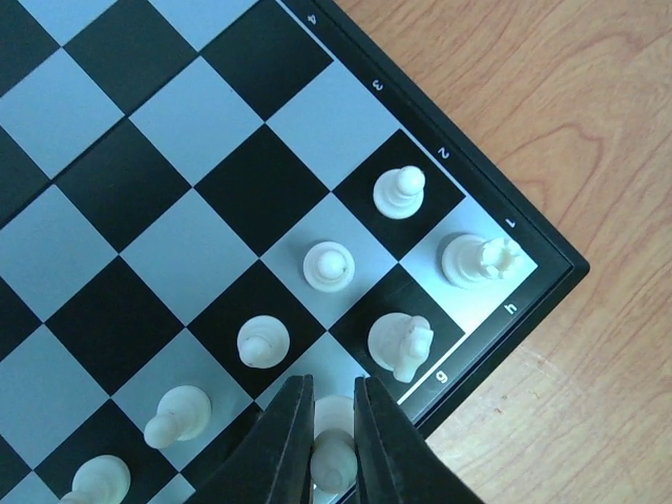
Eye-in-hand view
gripper opening for the white pawn at <185, 408>: 1.5 cm
the board camera range: 13.3 cm
